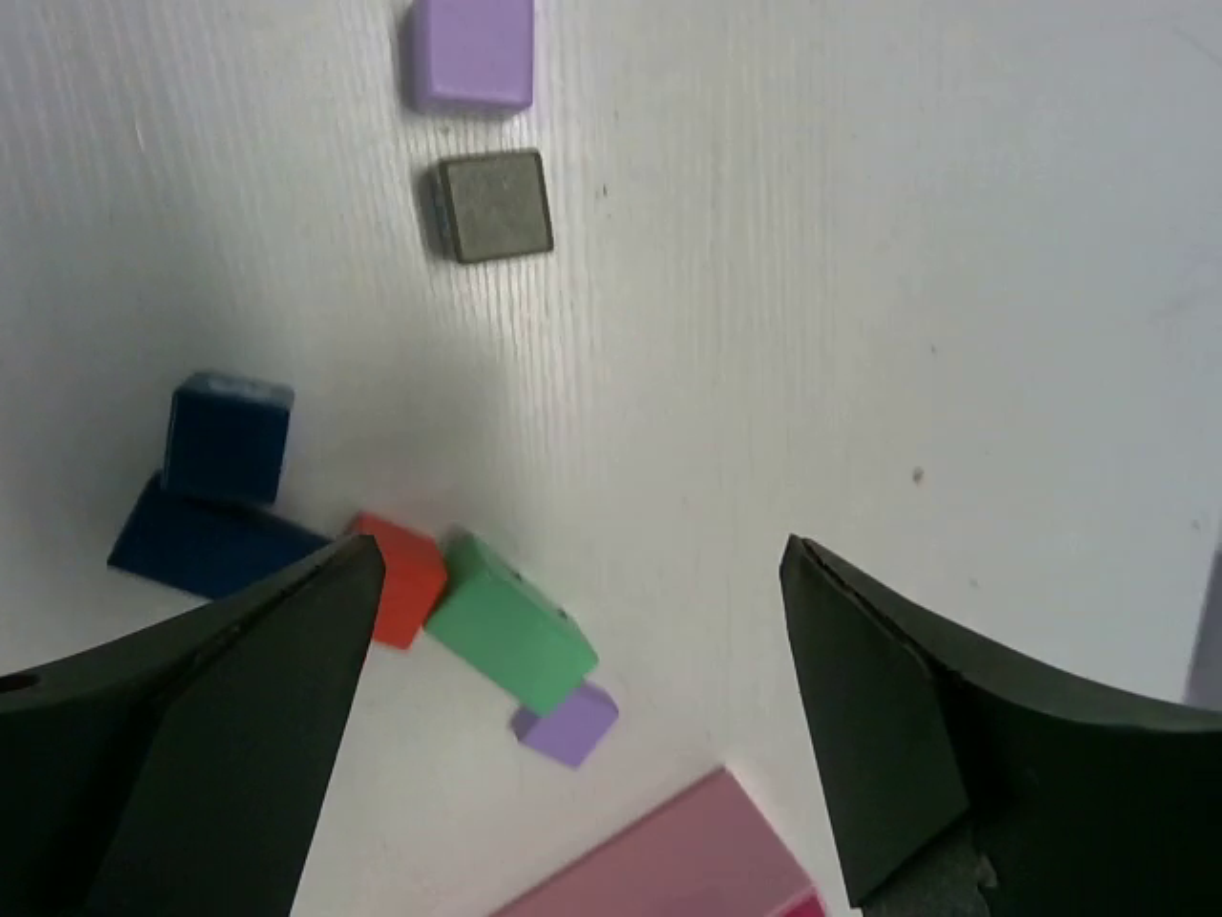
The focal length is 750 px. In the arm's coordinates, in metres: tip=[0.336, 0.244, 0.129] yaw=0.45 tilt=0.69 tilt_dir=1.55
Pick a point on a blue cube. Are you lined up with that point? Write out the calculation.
Blue cube: at (226, 438)
Going straight down, the gripper lands at: (473, 424)
Offset right in the picture ≈ -0.073 m
Offset up in the picture ≈ 0.008 m
Picture right, in the arm's axes = (cos(yaw), sin(yaw)) = (cos(0.45), sin(0.45)) = (0.900, 0.435)
Picture up, in the arm's axes = (-sin(yaw), cos(yaw)) = (-0.435, 0.900)
Move = offset right · picture right + offset up · picture up = -0.073 · (0.900, 0.435) + 0.008 · (-0.435, 0.900) = (-0.069, -0.025) m
Target = tip + move = (0.336, 0.244) + (-0.069, -0.025) = (0.267, 0.219) m
Distance to move = √((-0.069)² + (-0.025)²) = 0.073 m
Lined up (within 0.02 m)? 0.073 ≥ 0.02, so no
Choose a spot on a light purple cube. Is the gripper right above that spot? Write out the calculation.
Light purple cube: at (472, 42)
Going straight down, the gripper lands at: (473, 424)
Offset right in the picture ≈ -0.001 m
Offset up in the picture ≈ 0.110 m
Picture right, in the arm's axes = (cos(yaw), sin(yaw)) = (cos(0.45), sin(0.45)) = (0.900, 0.435)
Picture up, in the arm's axes = (-sin(yaw), cos(yaw)) = (-0.435, 0.900)
Move = offset right · picture right + offset up · picture up = -0.001 · (0.900, 0.435) + 0.110 · (-0.435, 0.900) = (-0.049, 0.099) m
Target = tip + move = (0.336, 0.244) + (-0.049, 0.099) = (0.287, 0.343) m
Distance to move = √((-0.049)² + 0.099²) = 0.110 m
Lined up (within 0.02 m)? 0.110 ≥ 0.02, so no
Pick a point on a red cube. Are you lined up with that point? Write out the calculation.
Red cube: at (413, 587)
Going straight down, the gripper lands at: (473, 424)
Offset right in the picture ≈ -0.026 m
Offset up in the picture ≈ -0.045 m
Picture right, in the arm's axes = (cos(yaw), sin(yaw)) = (cos(0.45), sin(0.45)) = (0.900, 0.435)
Picture up, in the arm's axes = (-sin(yaw), cos(yaw)) = (-0.435, 0.900)
Move = offset right · picture right + offset up · picture up = -0.026 · (0.900, 0.435) + (-0.045) · (-0.435, 0.900) = (-0.004, -0.052) m
Target = tip + move = (0.336, 0.244) + (-0.004, -0.052) = (0.332, 0.192) m
Distance to move = √((-0.004)² + (-0.052)²) = 0.052 m
Lined up (within 0.02 m)? 0.052 ≥ 0.02, so no
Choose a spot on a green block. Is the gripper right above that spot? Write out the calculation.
Green block: at (493, 619)
Going straight down, the gripper lands at: (473, 424)
Offset right in the picture ≈ -0.001 m
Offset up in the picture ≈ -0.060 m
Picture right, in the arm's axes = (cos(yaw), sin(yaw)) = (cos(0.45), sin(0.45)) = (0.900, 0.435)
Picture up, in the arm's axes = (-sin(yaw), cos(yaw)) = (-0.435, 0.900)
Move = offset right · picture right + offset up · picture up = -0.001 · (0.900, 0.435) + (-0.060) · (-0.435, 0.900) = (0.025, -0.054) m
Target = tip + move = (0.336, 0.244) + (0.025, -0.054) = (0.361, 0.190) m
Distance to move = √(0.025² + (-0.054)²) = 0.060 m
Lined up (within 0.02 m)? 0.060 ≥ 0.02, so no
